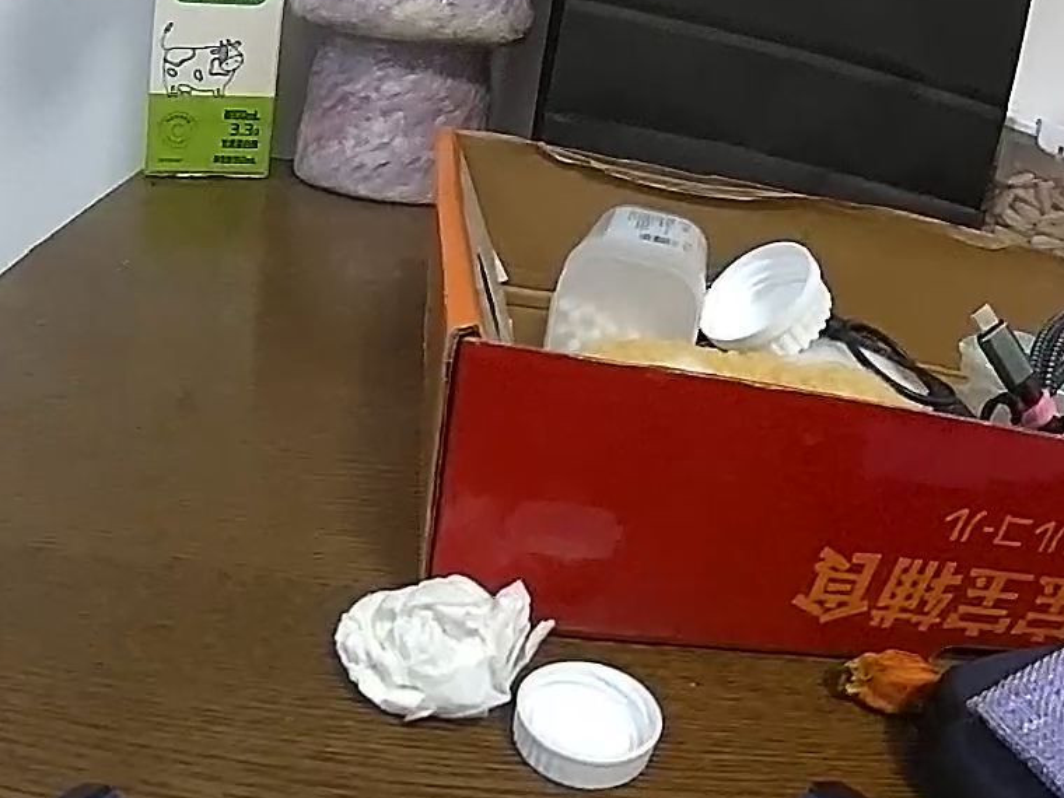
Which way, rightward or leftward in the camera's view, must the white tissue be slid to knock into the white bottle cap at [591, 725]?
rightward
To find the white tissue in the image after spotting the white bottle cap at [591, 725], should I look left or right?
left
